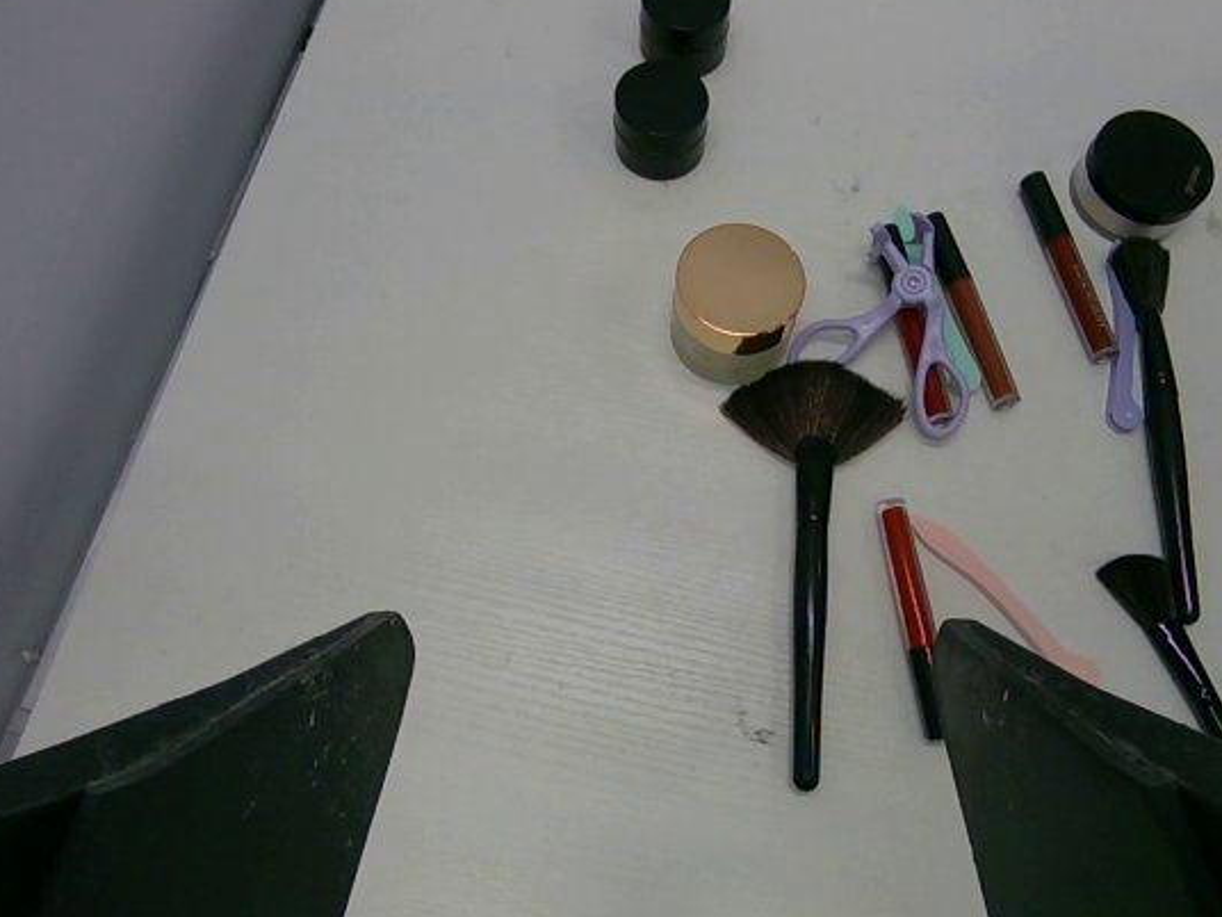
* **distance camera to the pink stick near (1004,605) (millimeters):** 384
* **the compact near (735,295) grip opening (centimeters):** 5.2
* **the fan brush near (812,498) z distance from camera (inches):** 15.1
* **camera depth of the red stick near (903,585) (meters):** 0.377
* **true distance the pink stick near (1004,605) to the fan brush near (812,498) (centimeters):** 9.5
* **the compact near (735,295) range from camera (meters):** 0.370
